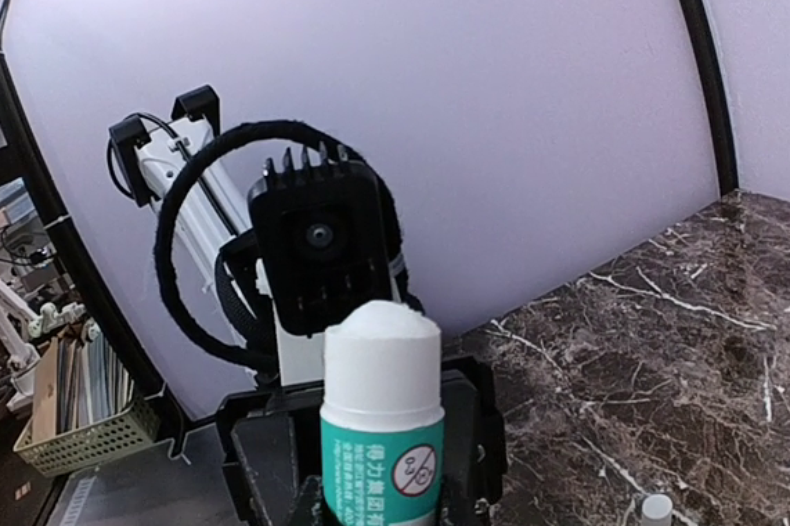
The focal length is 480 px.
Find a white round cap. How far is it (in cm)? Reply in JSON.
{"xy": [383, 350], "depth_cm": 7.6}
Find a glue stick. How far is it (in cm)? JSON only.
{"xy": [381, 411], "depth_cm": 7.5}
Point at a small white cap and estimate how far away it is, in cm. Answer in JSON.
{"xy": [657, 508], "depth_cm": 26.7}
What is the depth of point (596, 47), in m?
0.605
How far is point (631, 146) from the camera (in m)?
0.657
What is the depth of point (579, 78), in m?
0.614
